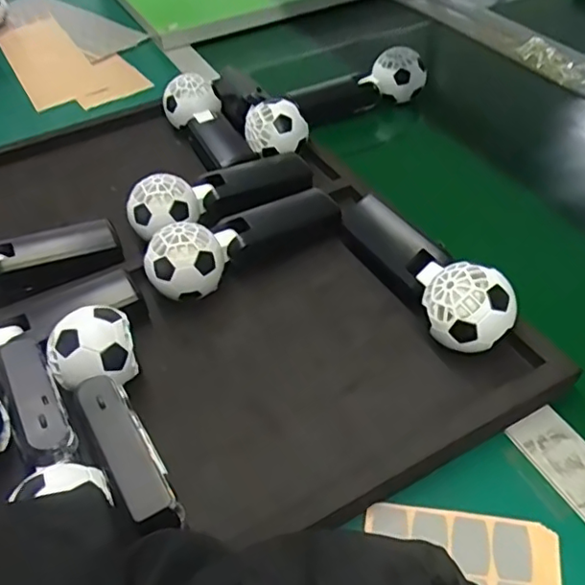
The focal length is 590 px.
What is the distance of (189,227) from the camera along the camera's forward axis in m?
0.479

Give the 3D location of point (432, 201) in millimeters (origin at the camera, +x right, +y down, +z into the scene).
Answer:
(177, -115, 754)

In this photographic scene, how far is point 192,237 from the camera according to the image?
475 mm

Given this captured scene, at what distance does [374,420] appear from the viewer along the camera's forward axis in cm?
40.2

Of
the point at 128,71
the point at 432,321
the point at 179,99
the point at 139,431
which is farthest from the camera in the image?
the point at 128,71

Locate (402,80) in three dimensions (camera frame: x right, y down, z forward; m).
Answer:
(0.130, -0.252, 0.706)

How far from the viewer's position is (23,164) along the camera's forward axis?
0.714m

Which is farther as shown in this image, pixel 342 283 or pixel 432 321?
pixel 342 283

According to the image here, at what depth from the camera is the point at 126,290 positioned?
49.1 cm

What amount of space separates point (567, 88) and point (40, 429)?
28.02 inches

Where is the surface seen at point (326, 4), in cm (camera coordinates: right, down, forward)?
(5.4, -45.5, 93.8)

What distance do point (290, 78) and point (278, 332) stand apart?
642mm

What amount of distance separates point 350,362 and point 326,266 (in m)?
0.103

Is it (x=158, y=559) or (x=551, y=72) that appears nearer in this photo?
(x=158, y=559)

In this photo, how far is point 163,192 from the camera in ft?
1.742

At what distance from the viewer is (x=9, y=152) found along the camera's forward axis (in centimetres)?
69.5

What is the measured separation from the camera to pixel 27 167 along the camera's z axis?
719 mm

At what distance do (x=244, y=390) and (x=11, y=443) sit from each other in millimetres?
159

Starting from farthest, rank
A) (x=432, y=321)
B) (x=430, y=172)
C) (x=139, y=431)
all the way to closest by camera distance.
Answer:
(x=430, y=172)
(x=432, y=321)
(x=139, y=431)

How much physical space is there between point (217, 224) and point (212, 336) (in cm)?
10.4

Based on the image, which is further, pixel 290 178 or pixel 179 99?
pixel 179 99

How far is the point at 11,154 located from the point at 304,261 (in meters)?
0.409

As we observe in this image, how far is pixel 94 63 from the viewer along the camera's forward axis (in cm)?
89.8
